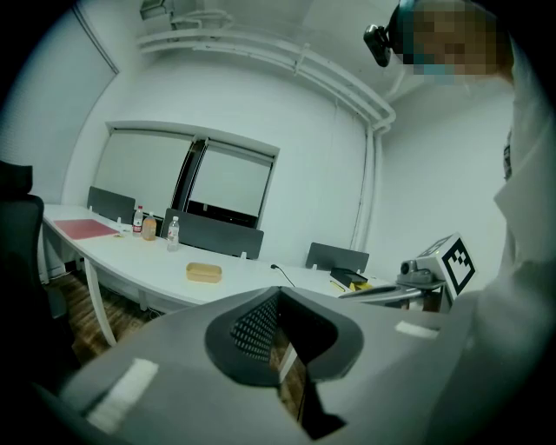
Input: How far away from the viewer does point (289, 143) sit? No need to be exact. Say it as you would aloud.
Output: one thousand one hundred fifty-seven millimetres
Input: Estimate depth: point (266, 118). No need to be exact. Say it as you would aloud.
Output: one thousand eighty-four millimetres
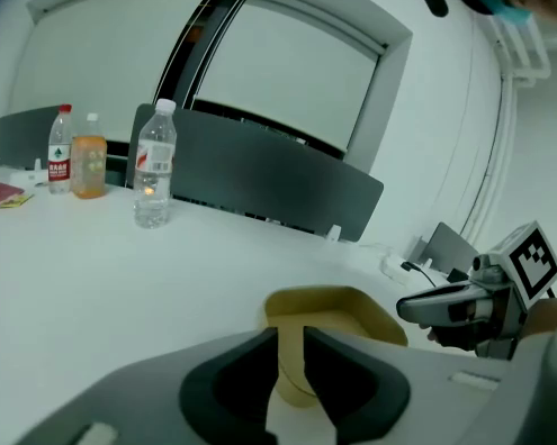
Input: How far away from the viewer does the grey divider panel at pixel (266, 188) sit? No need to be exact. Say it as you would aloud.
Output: four hundred eighty-eight millimetres
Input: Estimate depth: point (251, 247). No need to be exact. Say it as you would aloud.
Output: three hundred forty-two millimetres
